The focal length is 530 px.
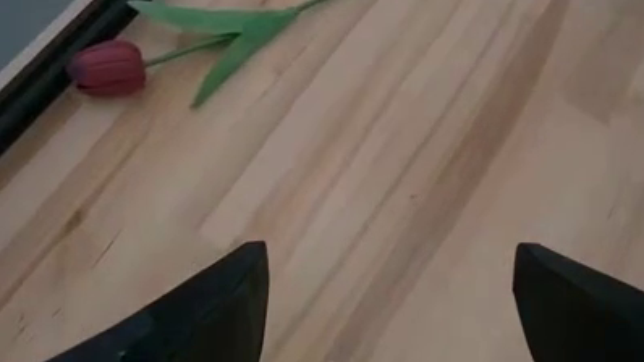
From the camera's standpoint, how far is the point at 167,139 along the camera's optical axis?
36.4 centimetres

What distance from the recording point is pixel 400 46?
0.404 m

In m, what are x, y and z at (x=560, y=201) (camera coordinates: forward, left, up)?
(0.385, -0.180, -0.015)

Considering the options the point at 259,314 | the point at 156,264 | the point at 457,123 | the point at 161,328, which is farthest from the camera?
the point at 457,123

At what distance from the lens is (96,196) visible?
1.144 ft

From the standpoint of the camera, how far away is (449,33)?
1.353ft

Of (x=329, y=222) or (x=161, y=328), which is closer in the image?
(x=161, y=328)

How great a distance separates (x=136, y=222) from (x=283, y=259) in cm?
9.9

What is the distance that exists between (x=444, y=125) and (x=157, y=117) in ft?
0.677

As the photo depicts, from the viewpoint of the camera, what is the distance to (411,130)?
1.268 feet

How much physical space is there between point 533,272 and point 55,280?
31.6cm

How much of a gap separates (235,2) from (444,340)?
0.288 m

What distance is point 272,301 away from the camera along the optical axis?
0.344 metres

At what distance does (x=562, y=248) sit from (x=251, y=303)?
34.2 cm

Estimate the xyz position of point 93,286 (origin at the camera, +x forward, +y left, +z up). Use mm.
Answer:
(334, 142, -66)

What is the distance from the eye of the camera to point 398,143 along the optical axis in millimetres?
382

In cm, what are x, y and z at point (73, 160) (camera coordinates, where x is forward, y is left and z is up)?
(35.3, 16.3, 1.3)

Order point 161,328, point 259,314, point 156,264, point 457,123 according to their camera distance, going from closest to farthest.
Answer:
point 161,328 → point 259,314 → point 156,264 → point 457,123

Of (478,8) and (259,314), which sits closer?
(259,314)

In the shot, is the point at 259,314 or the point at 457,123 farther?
the point at 457,123

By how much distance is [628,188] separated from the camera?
0.395m

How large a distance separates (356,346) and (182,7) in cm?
27.3

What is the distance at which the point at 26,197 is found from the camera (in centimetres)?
34.4
